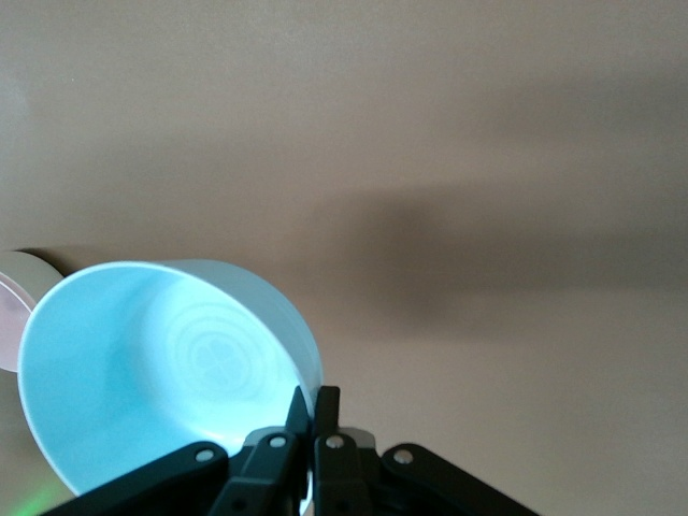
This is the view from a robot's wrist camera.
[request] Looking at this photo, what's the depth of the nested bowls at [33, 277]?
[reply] About 14.9 inches.
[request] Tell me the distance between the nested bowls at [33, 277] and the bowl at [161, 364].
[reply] About 10.8 inches.
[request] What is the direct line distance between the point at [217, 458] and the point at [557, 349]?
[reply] About 11.2 inches.
